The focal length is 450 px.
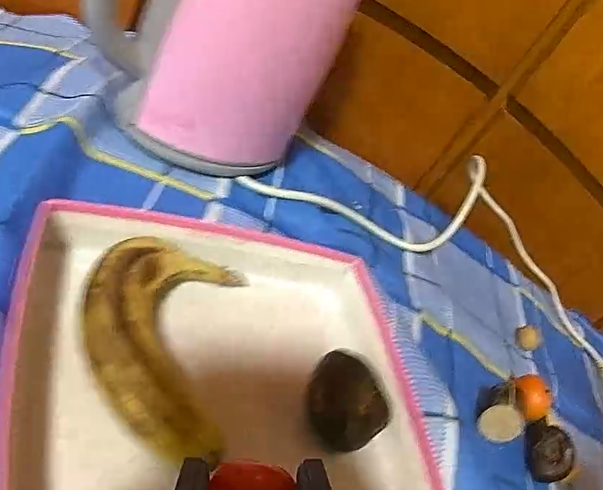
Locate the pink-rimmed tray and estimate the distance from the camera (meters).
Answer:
[12,355], 0.130 meters

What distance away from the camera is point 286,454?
186mm

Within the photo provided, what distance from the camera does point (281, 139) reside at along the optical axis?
332mm

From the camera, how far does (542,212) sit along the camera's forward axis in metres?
0.514

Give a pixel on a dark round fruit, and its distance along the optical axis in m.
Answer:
(346, 400), 0.193 m

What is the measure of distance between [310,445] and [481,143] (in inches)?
16.13

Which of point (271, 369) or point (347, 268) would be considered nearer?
point (271, 369)

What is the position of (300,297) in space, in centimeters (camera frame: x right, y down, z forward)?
(0.0, 3.1, 26.7)

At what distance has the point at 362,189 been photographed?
41.5 centimetres

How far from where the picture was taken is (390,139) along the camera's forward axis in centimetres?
49.1

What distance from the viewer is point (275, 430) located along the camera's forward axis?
192mm

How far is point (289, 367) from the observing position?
0.736ft

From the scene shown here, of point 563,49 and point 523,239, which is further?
point 523,239

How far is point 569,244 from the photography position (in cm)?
53.0

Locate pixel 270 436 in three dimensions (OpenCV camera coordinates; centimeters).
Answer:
(-1.3, 8.6, 18.9)

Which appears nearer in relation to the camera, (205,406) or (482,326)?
(205,406)

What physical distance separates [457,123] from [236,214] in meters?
0.303

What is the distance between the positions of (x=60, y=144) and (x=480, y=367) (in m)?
0.344

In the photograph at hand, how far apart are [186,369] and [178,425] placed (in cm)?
4.6

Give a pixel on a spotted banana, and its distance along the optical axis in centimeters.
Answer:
(137, 347), 15.9 centimeters
